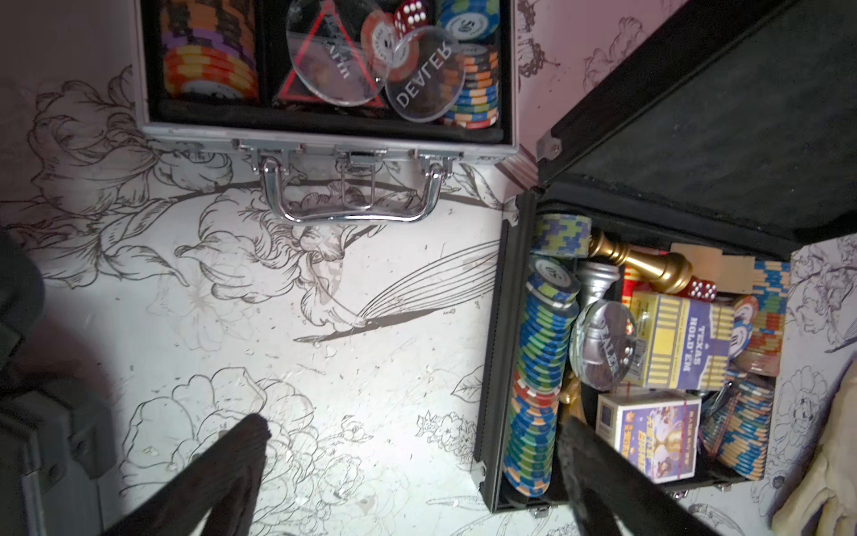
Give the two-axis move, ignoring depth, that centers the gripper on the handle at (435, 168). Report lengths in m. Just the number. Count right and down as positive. +0.013, -0.053
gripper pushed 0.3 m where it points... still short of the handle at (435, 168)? no
